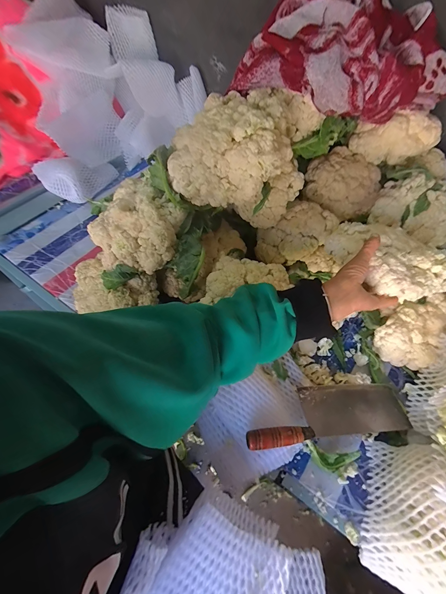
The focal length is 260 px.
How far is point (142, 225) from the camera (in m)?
0.44
